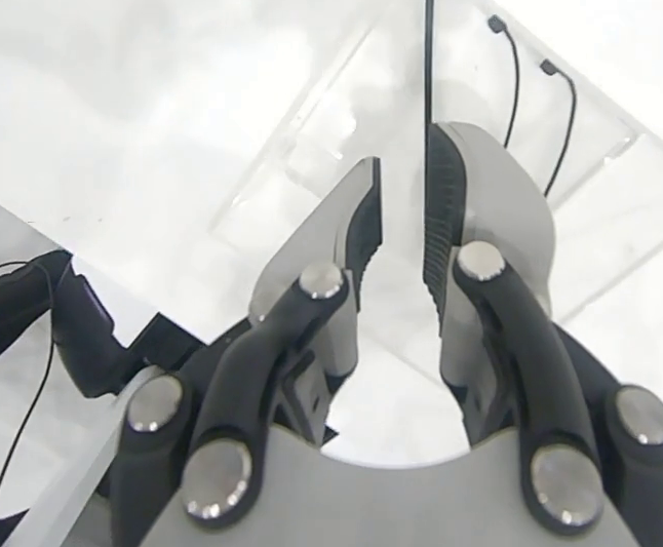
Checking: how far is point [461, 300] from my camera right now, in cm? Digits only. 8.4
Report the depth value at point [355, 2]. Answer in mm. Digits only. 122
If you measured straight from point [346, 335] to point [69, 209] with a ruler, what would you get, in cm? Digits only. 15.3
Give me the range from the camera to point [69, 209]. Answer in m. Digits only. 0.195
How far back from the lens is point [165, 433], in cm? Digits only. 8.0
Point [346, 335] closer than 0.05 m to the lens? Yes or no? no
